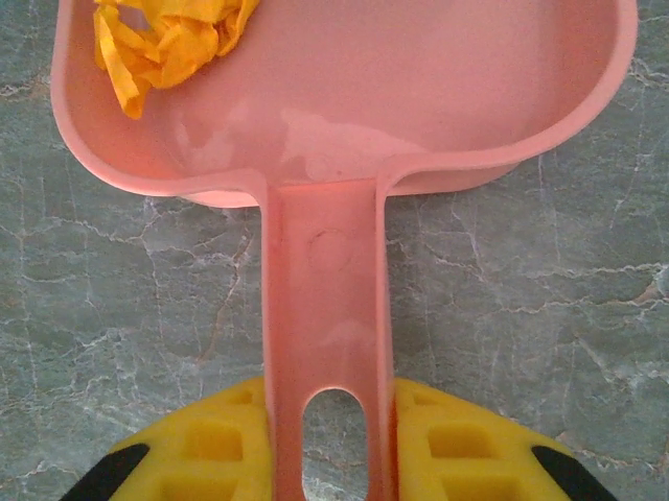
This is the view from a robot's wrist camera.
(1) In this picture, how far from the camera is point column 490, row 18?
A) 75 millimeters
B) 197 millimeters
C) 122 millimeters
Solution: C
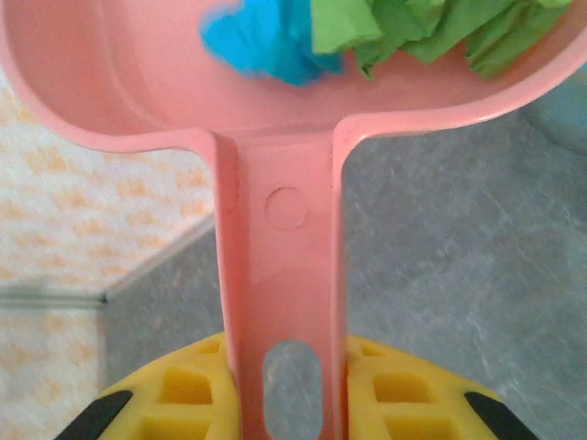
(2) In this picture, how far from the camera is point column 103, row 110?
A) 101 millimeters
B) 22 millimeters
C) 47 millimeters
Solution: A
